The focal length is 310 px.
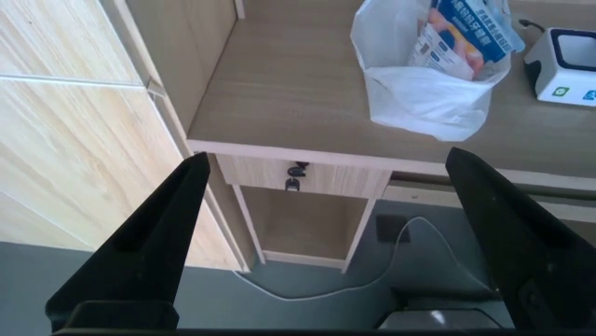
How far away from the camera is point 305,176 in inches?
19.70

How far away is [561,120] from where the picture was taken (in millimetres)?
464

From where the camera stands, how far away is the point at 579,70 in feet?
1.460

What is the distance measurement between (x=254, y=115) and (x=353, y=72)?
0.190m

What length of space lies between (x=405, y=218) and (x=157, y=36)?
98.8 centimetres

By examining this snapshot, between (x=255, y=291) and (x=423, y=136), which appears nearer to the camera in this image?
(x=423, y=136)

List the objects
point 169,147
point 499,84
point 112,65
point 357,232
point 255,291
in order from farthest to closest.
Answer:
1. point 255,291
2. point 357,232
3. point 499,84
4. point 169,147
5. point 112,65

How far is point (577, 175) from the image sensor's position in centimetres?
40.6

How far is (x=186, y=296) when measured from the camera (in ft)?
3.224

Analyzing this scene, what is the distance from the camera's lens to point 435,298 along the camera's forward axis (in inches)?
37.60

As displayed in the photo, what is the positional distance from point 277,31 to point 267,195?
19.23 inches

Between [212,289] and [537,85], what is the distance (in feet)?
3.135

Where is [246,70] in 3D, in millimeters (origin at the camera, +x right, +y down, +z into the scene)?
(-81, -176, 526)

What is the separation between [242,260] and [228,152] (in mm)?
523

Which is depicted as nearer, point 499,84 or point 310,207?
point 499,84

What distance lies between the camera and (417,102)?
40.3cm

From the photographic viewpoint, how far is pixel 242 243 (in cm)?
83.8

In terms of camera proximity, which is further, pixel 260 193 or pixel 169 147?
pixel 260 193

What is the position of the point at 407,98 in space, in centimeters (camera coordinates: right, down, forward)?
(15.0, -10.1, 41.1)

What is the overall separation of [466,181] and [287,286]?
945 millimetres

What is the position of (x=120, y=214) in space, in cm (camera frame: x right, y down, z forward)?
(-37.1, 8.3, 66.7)

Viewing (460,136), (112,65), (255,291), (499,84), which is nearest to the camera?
(112,65)

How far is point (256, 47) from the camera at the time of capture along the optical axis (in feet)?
1.851
